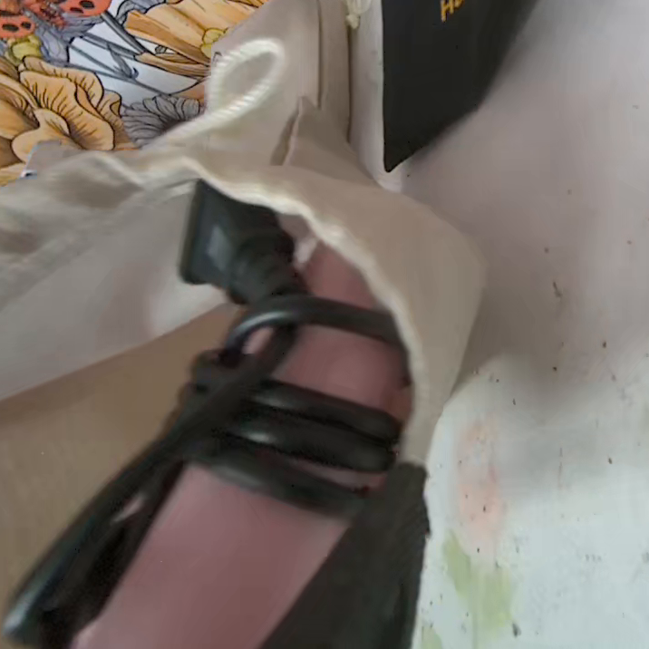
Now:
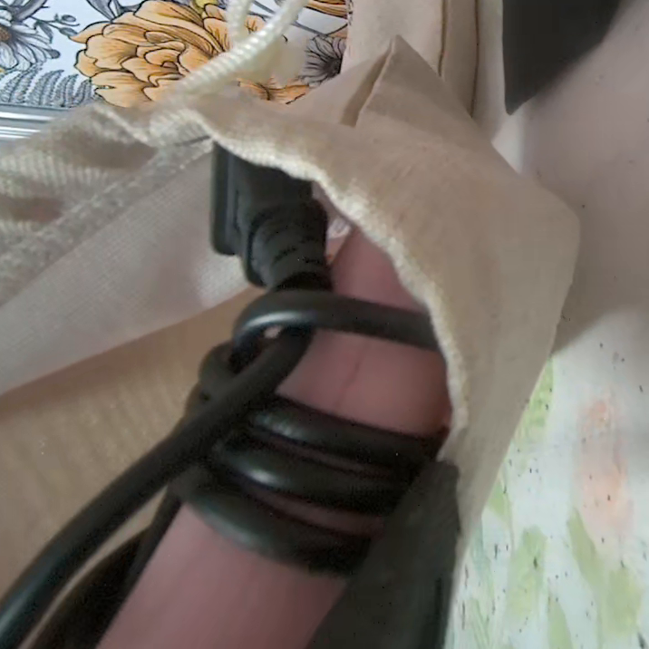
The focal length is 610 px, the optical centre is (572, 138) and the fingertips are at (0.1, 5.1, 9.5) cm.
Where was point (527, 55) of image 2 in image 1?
[407, 119]
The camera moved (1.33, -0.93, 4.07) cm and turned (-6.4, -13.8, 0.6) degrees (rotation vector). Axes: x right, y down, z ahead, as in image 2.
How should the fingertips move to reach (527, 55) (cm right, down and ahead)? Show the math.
In image 1: (407, 119)
Lens distortion: small
With the camera's turn undone = (407, 119) rotated by (6.4, 13.8, -0.6) degrees = (557, 53)
Parallax in x = 557 - 527 = 30 px
Pixels from centre = 557 - 572 = -15 px
Depth = (focal length * move right - pixels from centre * move ahead) / parallax = (610 * 1.33 - (-15) * 4.07) / 30 = (811.3 - (-61.05)) / 30 = 872.35 / 30 = 29.1 cm
Right of the camera: about -2.2 cm
Down from the camera: about -3.7 cm
From the fingertips = (right, down, depth) - fingertips = (-2.2, -3.7, 29.1) - (0.1, 5.1, 9.5) = (-2.3, -8.8, 19.6) cm
Between the fingers? no
